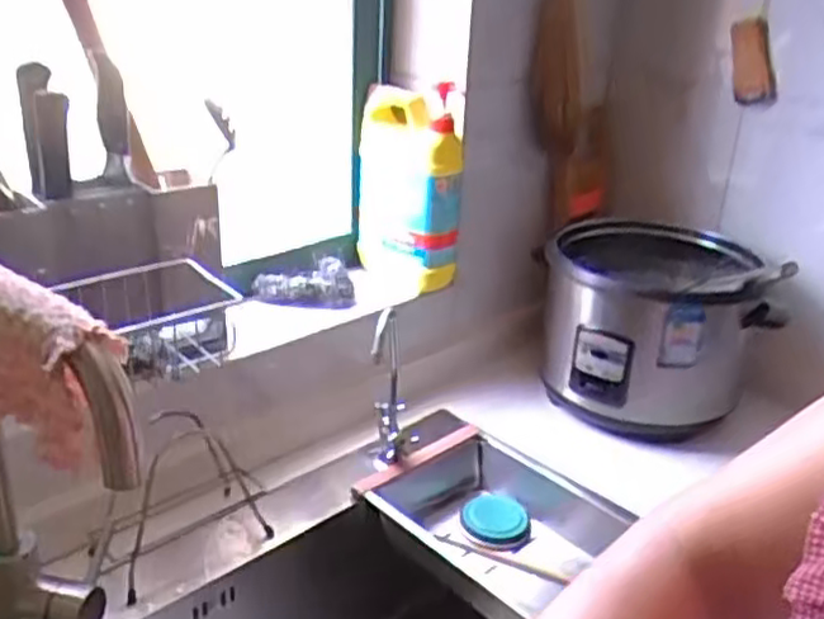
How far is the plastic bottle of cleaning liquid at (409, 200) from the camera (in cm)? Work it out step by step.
Opposite edges: (436, 84), (431, 292)
Real size ~ 26.1 cm
Size in the image = sqrt((436 - 431)**2 + (292 - 84)**2) = 208 px
Focal length ~ 820 px
Depth = focal length * real size / size in the image = 820 * 26.1 / 208 = 102.9 cm
